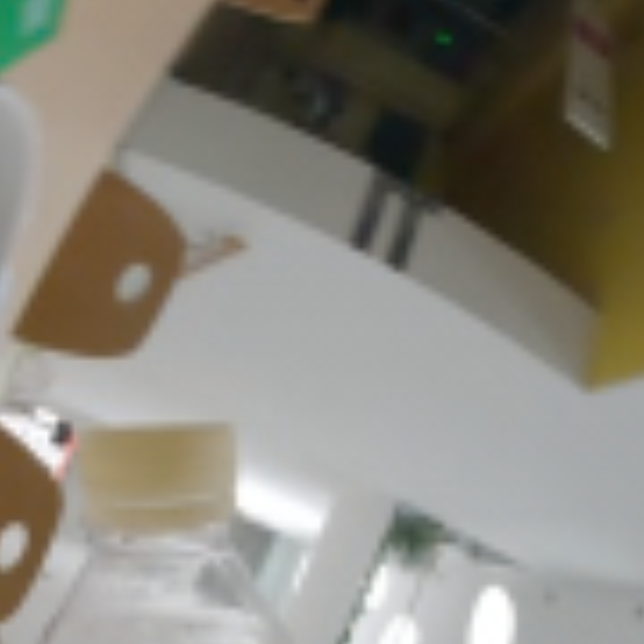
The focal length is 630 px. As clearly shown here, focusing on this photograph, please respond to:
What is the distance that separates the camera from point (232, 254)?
4203 millimetres

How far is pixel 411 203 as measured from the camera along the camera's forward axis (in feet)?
13.314

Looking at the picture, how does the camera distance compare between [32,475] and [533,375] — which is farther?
[533,375]

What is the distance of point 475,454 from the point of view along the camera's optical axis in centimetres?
498.1

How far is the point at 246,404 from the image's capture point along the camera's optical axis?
18.094 feet

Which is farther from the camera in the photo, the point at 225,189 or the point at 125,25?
the point at 225,189

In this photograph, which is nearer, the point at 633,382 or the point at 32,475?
the point at 32,475

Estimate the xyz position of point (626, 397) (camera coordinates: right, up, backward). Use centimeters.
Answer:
(192.1, -31.8, -357.4)

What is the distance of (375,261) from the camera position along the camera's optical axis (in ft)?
12.519

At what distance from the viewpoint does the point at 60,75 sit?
38.2 centimetres

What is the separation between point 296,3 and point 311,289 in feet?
8.590

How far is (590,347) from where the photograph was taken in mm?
3968

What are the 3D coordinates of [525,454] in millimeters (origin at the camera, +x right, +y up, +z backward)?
(1621, -921, -4665)

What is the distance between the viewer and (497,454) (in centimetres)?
484.3

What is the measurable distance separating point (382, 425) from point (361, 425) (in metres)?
0.199

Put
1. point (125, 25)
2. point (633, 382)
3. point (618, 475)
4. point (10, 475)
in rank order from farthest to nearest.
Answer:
point (618, 475)
point (633, 382)
point (10, 475)
point (125, 25)

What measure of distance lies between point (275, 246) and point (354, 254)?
1.730ft

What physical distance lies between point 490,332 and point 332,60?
3409mm

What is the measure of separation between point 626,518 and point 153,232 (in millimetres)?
4724

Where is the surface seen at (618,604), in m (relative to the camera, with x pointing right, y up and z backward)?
(3.125, -2.469, -5.292)

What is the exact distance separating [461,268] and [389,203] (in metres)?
0.596

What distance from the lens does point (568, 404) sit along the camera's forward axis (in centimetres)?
395.0

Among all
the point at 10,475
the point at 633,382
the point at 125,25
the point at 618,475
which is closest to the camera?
the point at 125,25
